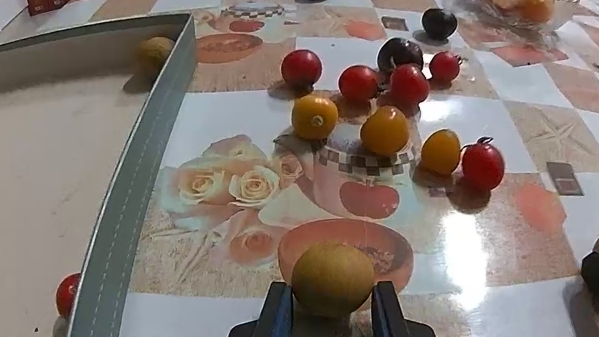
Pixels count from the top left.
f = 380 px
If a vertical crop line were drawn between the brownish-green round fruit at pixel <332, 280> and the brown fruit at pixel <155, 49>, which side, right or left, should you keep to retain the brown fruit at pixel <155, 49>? Left.
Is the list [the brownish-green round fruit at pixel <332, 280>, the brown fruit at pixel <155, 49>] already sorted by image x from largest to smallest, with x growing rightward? Yes.
